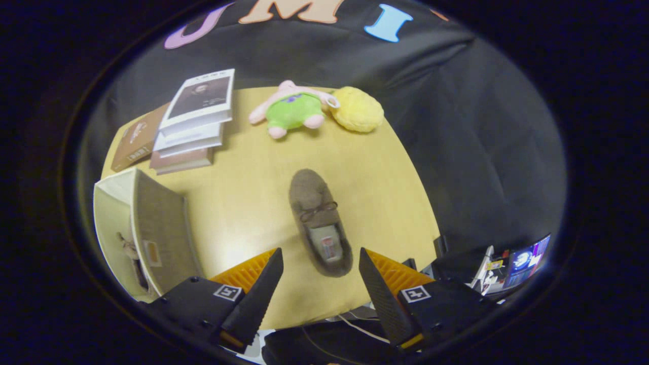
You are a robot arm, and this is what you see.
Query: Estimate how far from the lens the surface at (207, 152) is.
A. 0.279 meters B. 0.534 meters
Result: A
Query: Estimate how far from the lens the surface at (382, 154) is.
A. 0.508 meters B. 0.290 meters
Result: A
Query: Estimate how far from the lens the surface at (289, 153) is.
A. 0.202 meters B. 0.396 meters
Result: B
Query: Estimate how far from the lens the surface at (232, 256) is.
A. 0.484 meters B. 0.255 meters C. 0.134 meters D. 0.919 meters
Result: B
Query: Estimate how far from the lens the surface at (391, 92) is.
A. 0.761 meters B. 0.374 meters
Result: A
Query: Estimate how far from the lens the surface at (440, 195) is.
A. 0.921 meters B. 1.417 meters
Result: A
